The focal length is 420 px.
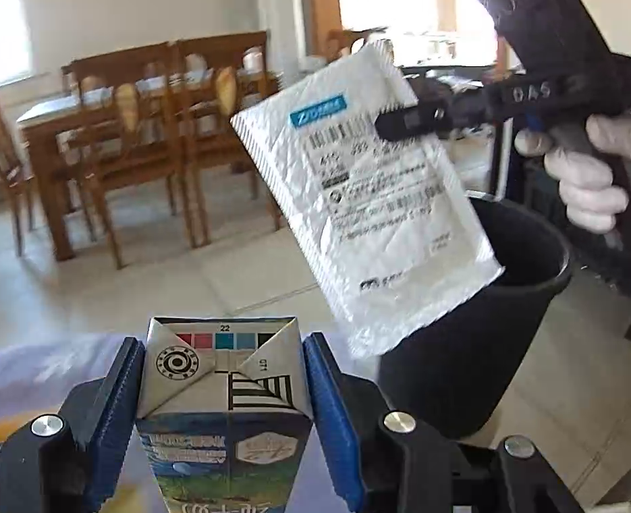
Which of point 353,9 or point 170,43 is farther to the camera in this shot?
point 353,9

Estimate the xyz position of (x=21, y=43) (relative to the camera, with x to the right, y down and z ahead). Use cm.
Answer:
(-223.3, -172.5, 237.0)

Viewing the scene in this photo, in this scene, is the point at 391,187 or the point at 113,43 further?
the point at 113,43

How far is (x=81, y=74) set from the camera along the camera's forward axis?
52.25 inches

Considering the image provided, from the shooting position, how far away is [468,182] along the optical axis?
2.748m

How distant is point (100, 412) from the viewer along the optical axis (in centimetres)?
7.0

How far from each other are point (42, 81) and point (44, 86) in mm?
53

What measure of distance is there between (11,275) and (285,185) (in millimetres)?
2108

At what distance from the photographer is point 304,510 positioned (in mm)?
214

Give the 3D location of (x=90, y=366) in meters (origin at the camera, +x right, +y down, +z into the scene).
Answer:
(-0.189, 0.097, 0.310)

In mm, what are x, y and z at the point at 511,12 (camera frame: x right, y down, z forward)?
(139, -154, 218)

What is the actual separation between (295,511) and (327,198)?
0.183 metres

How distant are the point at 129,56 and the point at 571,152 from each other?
1.635 m

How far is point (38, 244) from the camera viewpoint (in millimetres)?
1979

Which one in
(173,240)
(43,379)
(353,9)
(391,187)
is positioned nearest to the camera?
(391,187)

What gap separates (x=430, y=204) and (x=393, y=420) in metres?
0.172

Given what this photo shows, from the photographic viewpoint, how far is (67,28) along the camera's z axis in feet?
8.199

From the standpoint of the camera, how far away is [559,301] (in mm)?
1544

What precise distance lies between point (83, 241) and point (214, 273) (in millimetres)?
867

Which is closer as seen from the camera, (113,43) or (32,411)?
(32,411)

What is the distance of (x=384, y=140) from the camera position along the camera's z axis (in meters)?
0.225

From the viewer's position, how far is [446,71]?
3261 mm

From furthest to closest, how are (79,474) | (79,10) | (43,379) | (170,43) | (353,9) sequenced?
(353,9) → (79,10) → (170,43) → (43,379) → (79,474)
